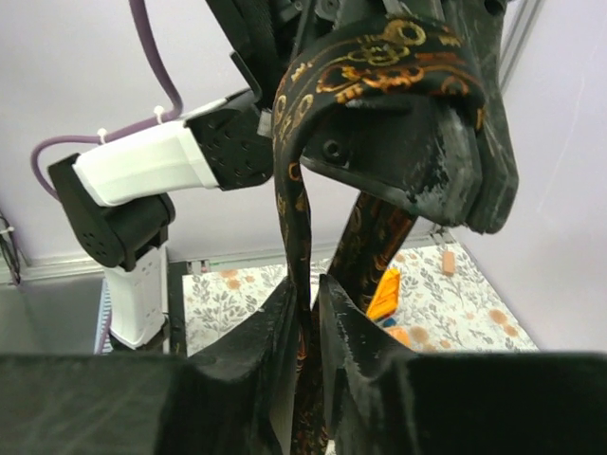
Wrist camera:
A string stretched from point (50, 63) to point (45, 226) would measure 34 cm.
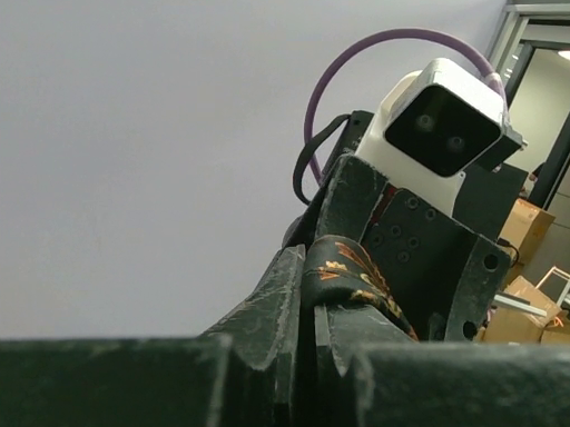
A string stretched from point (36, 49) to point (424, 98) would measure 54 cm.
